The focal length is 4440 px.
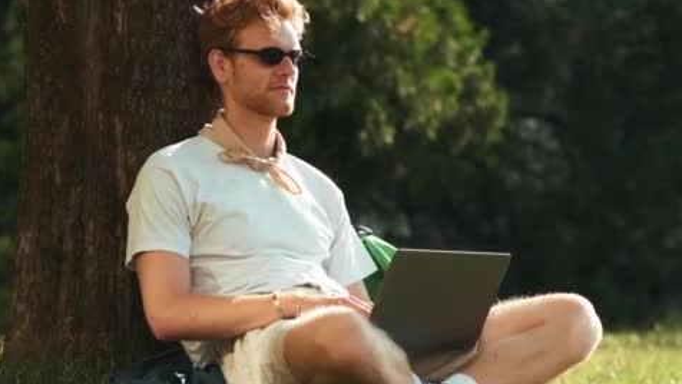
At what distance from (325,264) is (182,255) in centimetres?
100

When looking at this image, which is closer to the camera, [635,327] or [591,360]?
[591,360]

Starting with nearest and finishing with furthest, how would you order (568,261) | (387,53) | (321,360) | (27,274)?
1. (321,360)
2. (27,274)
3. (387,53)
4. (568,261)

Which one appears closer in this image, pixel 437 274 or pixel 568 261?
pixel 437 274

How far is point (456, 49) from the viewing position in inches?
1494

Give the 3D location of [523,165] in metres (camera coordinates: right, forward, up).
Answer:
(1.83, 44.41, 0.27)

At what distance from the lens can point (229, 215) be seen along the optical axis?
1502 cm

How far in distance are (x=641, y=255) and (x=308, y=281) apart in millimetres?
29183

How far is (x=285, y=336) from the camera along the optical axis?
14242mm

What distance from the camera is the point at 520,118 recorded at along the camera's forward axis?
44720 millimetres

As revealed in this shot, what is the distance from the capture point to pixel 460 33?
38.3m

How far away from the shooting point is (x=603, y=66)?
4422cm

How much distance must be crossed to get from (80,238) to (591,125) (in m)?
28.3

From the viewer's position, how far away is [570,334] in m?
15.2

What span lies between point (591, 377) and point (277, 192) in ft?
24.7

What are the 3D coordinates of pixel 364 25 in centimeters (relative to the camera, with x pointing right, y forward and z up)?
(19, 3563, 134)

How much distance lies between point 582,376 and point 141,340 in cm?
664

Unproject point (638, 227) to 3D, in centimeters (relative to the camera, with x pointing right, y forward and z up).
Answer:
(295, 4403, -35)

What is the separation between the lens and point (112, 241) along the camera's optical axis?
1642 centimetres

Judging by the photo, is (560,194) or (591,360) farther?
(560,194)

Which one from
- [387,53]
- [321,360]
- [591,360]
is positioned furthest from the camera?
[387,53]

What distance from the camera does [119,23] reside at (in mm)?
16547

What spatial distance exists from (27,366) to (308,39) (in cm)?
1852
